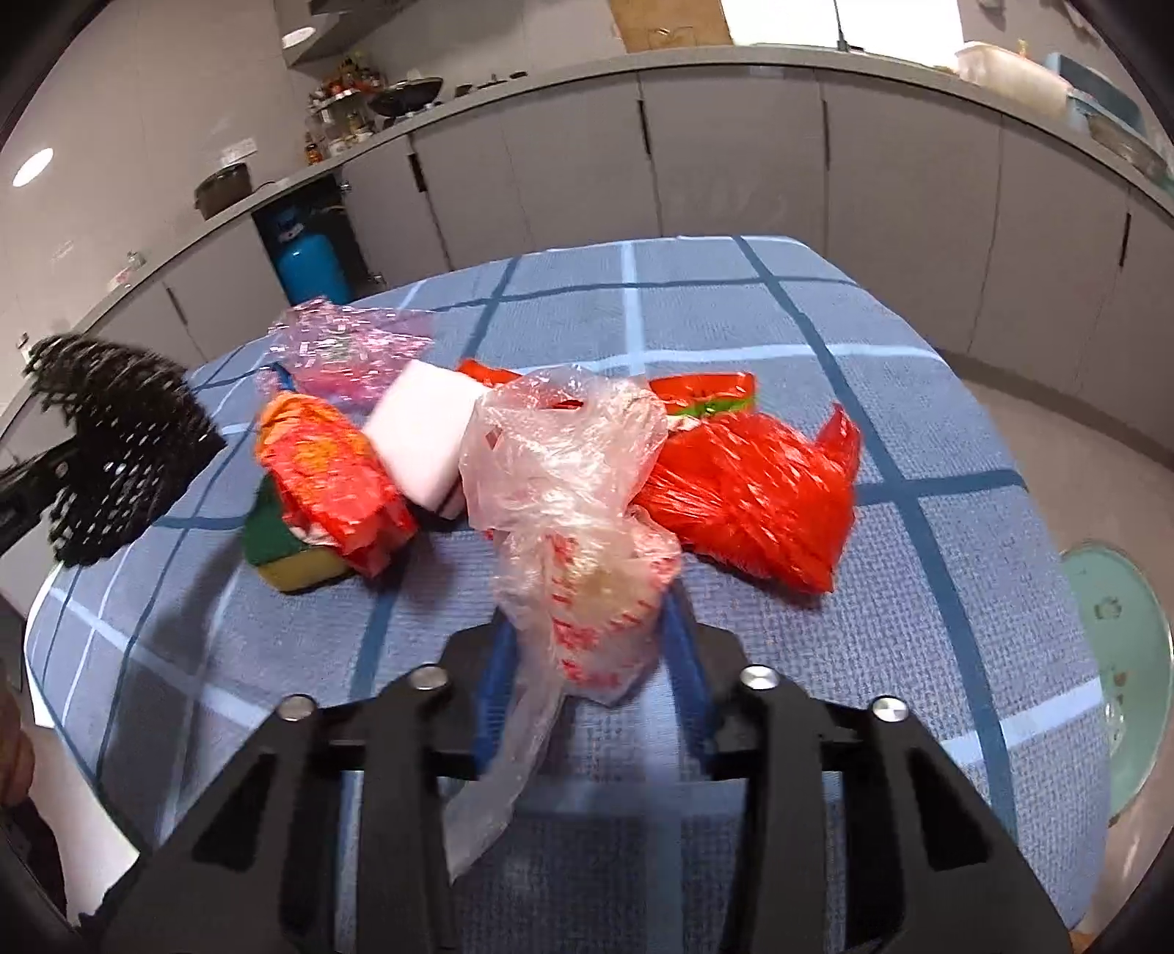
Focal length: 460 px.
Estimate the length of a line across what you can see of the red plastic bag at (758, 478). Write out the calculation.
Actual span ≈ 5.0 cm
Edges: (725, 566), (781, 420)
Span in the image = sqrt((781 - 725)^2 + (566 - 420)^2) = 156 px
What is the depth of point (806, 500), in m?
0.122
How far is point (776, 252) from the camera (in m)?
0.334
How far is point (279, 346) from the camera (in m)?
0.251
